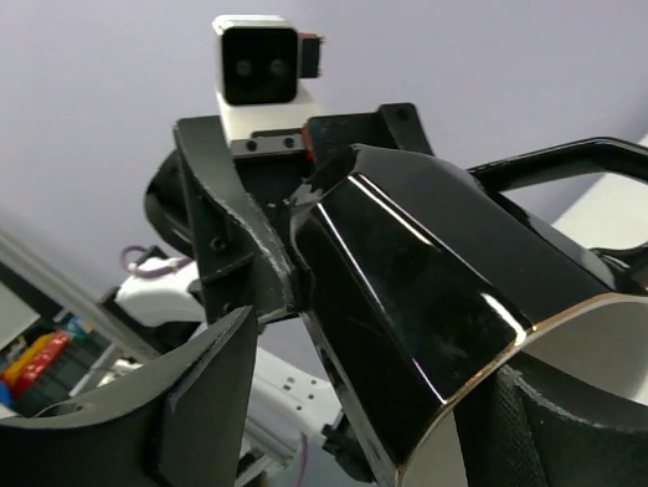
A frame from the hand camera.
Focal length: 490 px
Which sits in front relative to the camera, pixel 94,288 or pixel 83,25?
Pixel 83,25.

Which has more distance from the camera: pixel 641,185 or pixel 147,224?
Pixel 147,224.

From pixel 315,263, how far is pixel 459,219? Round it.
Roughly 5 centimeters.

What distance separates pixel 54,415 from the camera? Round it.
Roughly 7 centimeters.

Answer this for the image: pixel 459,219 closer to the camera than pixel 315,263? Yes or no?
Yes.

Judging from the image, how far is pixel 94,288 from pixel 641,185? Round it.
Roughly 85 centimeters.

